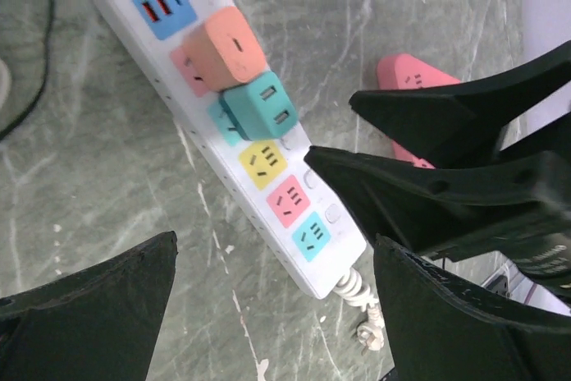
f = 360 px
From the wrist camera view, how far is the white power strip at <295, 211> from the fingertips? Roughly is fine. Use a full sentence. -> Measured at the fingertips, my distance to the white power strip at <295, 211> is 16 cm.
Fingertips: closer than 14 cm to the pink power strip at <404, 73>? -> No.
